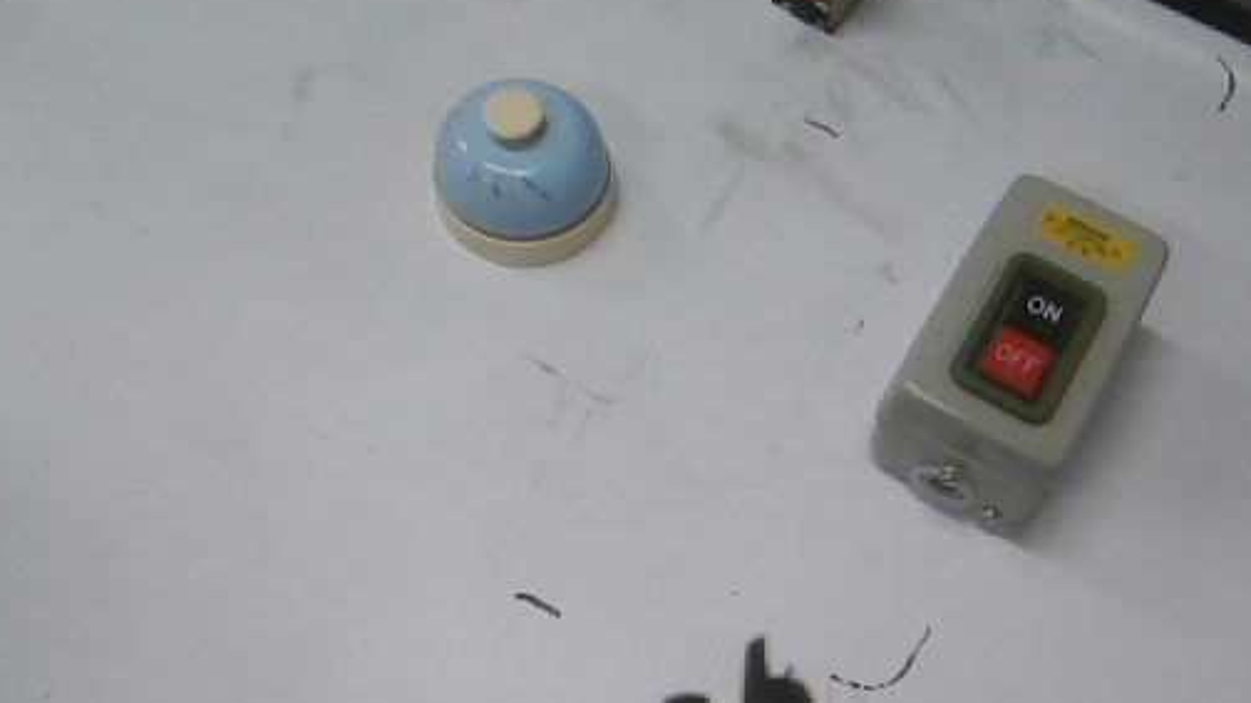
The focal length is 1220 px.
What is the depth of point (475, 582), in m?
0.37
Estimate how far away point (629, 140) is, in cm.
45.0
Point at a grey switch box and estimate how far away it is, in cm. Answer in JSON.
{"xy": [1008, 366], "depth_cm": 35.9}
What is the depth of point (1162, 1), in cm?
49.7
